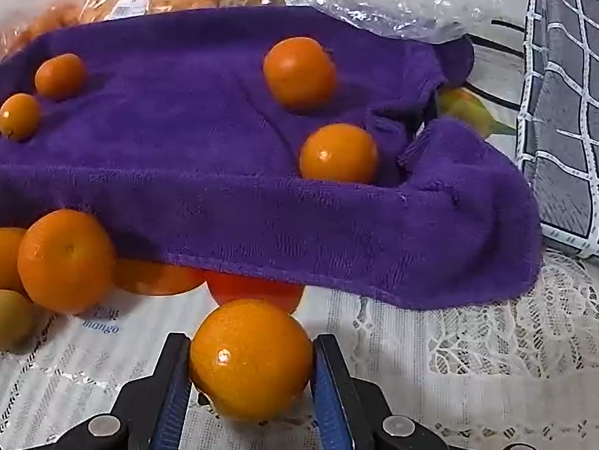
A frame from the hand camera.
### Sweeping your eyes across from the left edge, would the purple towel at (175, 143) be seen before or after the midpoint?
before

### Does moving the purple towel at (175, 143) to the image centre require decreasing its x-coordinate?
no

